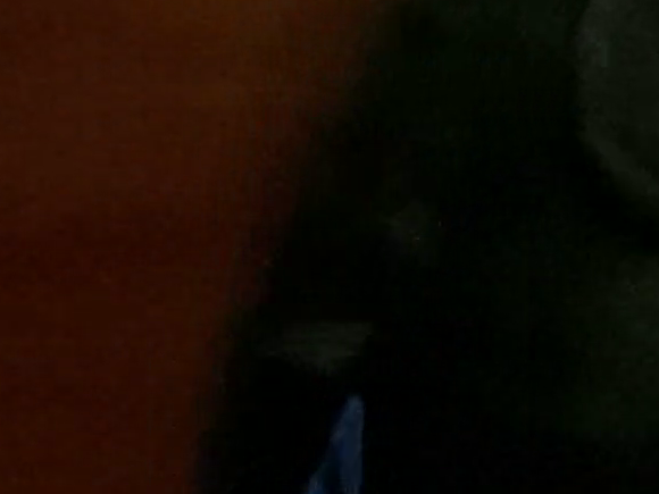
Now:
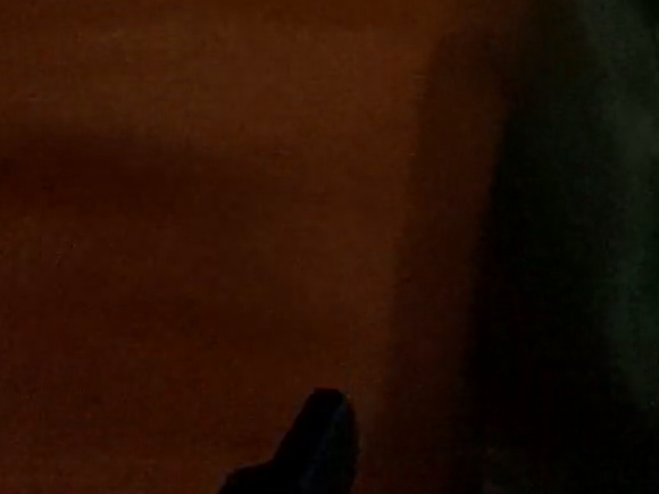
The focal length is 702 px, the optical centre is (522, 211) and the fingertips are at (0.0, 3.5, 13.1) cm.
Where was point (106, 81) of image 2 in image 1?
[36, 118]
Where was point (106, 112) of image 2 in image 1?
[37, 154]
